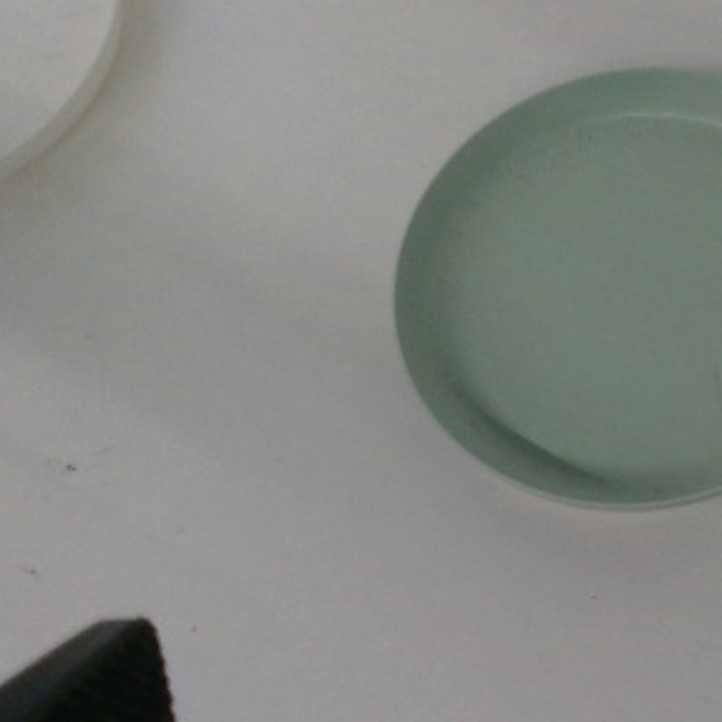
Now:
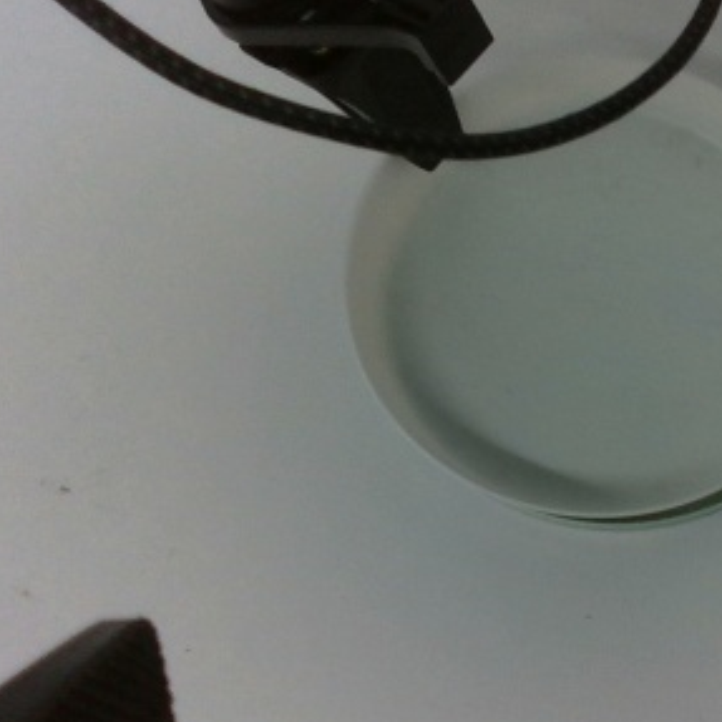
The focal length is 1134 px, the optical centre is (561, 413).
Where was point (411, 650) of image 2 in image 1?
[417, 629]
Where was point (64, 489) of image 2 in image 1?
[71, 466]
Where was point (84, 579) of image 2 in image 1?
[91, 557]
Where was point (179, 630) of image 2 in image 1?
[185, 609]
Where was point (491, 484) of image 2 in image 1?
[498, 464]
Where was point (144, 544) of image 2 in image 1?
[151, 522]
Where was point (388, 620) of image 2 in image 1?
[395, 599]
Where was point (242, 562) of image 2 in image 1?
[249, 540]
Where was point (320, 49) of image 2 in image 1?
moved
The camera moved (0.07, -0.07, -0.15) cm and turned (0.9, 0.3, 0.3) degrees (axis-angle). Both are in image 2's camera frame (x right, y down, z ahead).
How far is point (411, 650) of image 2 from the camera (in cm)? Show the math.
Same point in image 1: (417, 629)
Lens distortion: small
With the camera's turn undone = (417, 629) rotated by (-0.9, -0.3, -0.3) degrees = (412, 648)
Disparity in y = 648 - 650 = -2 px, too small to triangulate
Estimated depth ≈ 40.5 cm
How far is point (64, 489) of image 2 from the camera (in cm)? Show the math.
Same point in image 1: (71, 466)
Lens distortion: small
With the camera's turn undone = (71, 466) rotated by (-0.9, -0.3, -0.3) degrees = (64, 487)
Disparity in y = 487 - 489 = -2 px, too small to triangulate
Estimated depth ≈ 44.6 cm
